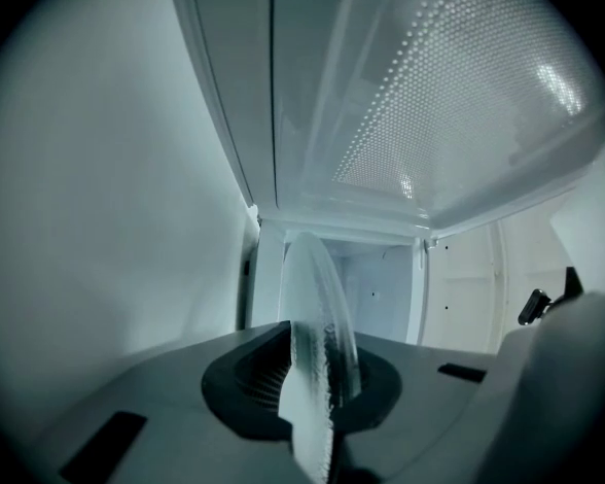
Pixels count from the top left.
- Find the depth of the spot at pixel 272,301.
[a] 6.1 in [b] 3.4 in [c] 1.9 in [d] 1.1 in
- [a] 6.1 in
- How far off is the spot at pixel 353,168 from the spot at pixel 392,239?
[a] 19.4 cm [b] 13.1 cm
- [b] 13.1 cm
